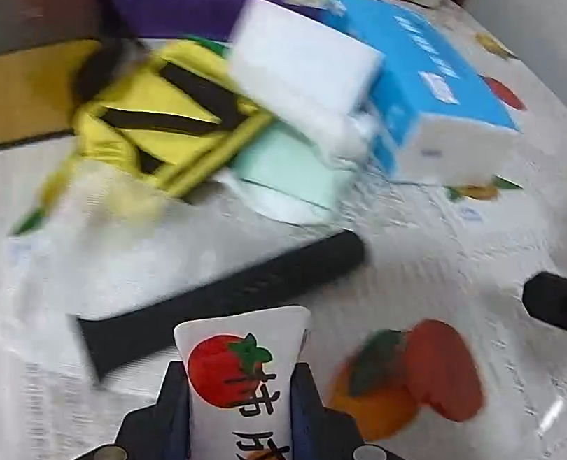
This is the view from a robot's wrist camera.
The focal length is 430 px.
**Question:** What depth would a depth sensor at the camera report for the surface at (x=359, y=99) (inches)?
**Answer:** 9.2 inches, roughly.

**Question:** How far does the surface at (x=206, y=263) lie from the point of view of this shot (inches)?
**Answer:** It's roughly 7.5 inches from the lens.

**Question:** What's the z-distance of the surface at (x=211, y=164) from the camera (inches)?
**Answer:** About 8.0 inches from the camera.

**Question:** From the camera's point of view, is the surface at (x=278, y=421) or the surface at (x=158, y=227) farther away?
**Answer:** I think the surface at (x=158, y=227).

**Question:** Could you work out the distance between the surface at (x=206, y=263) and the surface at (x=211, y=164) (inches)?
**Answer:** Best guess: 1.9 inches.

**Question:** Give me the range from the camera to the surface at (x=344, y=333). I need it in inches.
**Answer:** The camera is 7.3 inches from the surface at (x=344, y=333).

